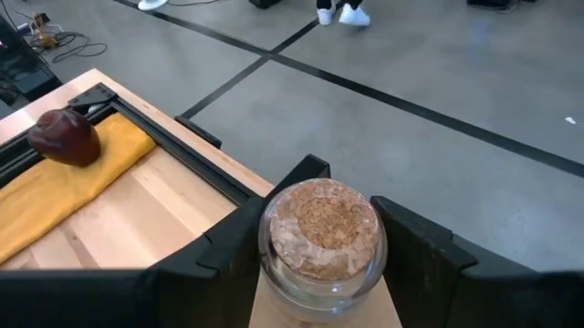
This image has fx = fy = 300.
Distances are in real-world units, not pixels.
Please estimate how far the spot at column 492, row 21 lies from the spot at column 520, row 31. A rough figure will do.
0.2 meters
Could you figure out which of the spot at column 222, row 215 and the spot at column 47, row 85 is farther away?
the spot at column 47, row 85
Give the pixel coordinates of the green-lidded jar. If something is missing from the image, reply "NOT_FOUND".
NOT_FOUND
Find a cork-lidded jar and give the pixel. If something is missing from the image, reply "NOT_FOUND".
column 321, row 239
